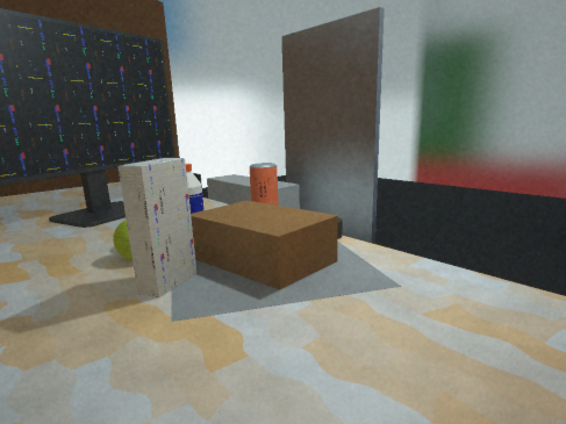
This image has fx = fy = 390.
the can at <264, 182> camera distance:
35.3 inches.
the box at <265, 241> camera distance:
20.5 inches.
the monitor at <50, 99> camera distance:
34.0 inches.
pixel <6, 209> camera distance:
43.9 inches.
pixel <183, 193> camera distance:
21.5 inches.
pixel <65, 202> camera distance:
46.7 inches.
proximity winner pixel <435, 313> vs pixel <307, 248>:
Pixel <435, 313>.
